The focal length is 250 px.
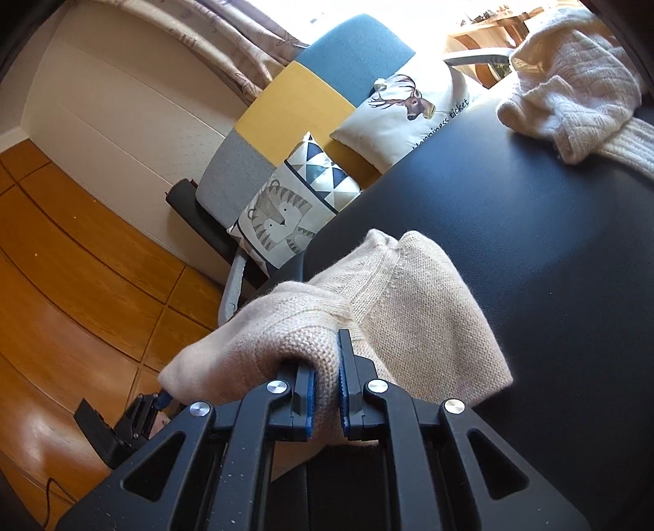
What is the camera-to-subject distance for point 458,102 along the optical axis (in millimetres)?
560

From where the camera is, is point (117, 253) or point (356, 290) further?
point (117, 253)

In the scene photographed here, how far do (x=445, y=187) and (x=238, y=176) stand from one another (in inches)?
34.40

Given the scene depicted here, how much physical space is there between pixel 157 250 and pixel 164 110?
2.748 ft

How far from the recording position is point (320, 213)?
32.65 inches

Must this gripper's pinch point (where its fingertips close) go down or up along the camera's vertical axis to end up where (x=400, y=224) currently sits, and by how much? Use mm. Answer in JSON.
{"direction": "up", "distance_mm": 100}

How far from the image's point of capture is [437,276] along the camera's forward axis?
0.541 feet

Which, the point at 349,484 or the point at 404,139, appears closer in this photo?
the point at 349,484

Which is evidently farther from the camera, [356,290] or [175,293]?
[175,293]

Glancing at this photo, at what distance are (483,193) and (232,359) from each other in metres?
0.276

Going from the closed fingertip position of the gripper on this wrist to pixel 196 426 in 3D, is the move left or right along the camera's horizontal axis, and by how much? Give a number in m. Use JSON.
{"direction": "left", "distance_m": 0.040}

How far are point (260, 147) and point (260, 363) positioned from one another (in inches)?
37.15

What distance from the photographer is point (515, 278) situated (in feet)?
0.515

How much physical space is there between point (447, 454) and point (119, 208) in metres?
1.780

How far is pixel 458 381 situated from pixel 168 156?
4.769ft

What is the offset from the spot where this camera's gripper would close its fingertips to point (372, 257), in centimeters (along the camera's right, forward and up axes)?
(4.0, 7.5, 5.0)

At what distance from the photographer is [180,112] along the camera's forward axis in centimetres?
91.0

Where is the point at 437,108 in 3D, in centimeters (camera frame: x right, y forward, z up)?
(34.5, 58.1, 49.9)

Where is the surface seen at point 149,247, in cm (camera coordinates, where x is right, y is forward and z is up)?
(-106.9, 128.5, 16.5)

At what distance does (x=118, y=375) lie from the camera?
737 mm

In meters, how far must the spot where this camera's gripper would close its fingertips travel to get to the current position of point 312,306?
0.022

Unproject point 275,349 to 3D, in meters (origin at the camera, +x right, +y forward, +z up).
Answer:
(-0.021, 0.106, -0.033)

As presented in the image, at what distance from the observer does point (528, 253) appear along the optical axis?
155 millimetres

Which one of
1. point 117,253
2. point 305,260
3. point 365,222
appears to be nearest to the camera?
point 365,222

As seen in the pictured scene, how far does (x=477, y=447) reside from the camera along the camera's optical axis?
0.054 metres

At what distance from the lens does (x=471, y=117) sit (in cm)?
29.5

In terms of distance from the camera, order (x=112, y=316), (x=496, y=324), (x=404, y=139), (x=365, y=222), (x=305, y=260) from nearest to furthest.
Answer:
(x=496, y=324), (x=365, y=222), (x=305, y=260), (x=404, y=139), (x=112, y=316)
